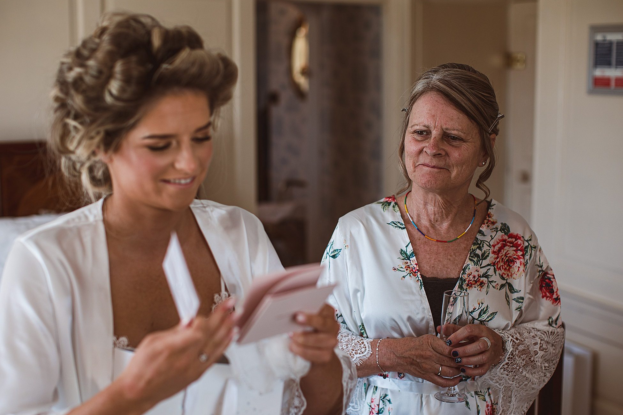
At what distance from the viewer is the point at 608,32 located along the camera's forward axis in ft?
9.71

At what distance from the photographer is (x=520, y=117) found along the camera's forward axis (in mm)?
4602

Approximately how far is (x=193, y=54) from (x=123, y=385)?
0.57 metres

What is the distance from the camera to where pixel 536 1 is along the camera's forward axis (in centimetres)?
439

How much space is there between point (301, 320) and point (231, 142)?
3.03 meters

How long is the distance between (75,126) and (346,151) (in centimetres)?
484

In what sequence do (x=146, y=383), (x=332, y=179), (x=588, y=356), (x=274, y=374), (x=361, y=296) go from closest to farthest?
(x=146, y=383)
(x=274, y=374)
(x=361, y=296)
(x=588, y=356)
(x=332, y=179)

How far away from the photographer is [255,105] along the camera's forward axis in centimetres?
408

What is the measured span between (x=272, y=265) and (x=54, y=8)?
2806 millimetres

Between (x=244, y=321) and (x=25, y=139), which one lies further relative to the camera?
(x=25, y=139)

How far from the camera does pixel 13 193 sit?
11.2ft

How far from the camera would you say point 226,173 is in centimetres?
398

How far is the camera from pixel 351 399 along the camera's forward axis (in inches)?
68.4

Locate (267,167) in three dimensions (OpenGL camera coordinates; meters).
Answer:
(-0.45, 0.40, -6.22)

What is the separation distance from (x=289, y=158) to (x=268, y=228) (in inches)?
55.9

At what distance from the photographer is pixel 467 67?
5.76ft

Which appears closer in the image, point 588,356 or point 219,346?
point 219,346

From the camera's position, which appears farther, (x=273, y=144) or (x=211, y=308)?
(x=273, y=144)

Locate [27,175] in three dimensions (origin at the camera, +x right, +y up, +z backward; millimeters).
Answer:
(-1579, 179, -3446)

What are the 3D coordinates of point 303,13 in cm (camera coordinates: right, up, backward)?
(-7, 187, -595)

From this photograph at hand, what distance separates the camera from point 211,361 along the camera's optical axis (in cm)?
101

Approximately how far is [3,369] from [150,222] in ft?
1.16

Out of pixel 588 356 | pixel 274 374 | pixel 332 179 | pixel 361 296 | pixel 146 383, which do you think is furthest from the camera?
pixel 332 179
